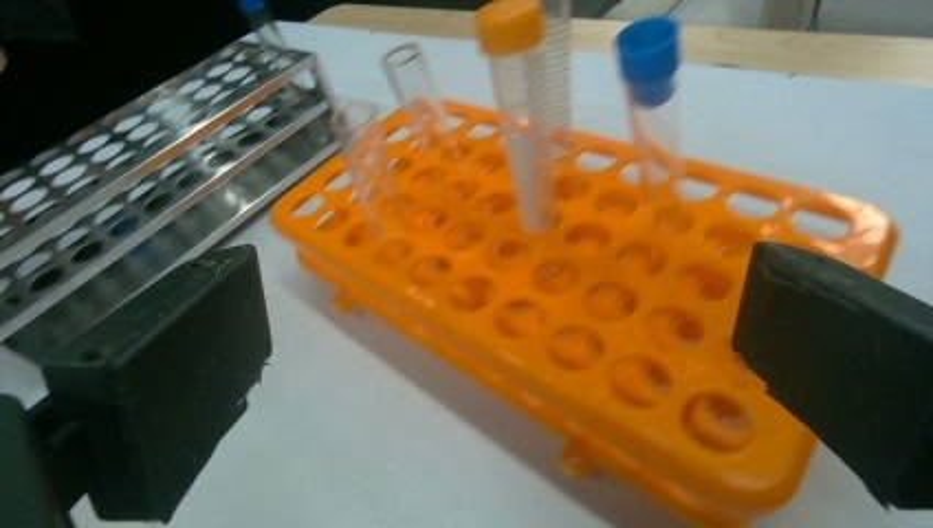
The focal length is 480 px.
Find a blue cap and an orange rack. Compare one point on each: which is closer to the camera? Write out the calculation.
Blue cap: pixel (650, 38), depth ≈ 13.3 cm
Orange rack: pixel (577, 313), depth ≈ 16.5 cm
Depths: 13.3 < 16.5
Closer to the camera: blue cap
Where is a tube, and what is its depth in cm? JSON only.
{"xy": [509, 25], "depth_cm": 14.0}
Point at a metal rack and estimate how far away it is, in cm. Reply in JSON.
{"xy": [258, 111], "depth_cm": 32.2}
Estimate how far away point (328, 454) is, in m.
0.203
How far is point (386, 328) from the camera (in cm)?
24.2
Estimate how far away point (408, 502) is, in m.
0.182
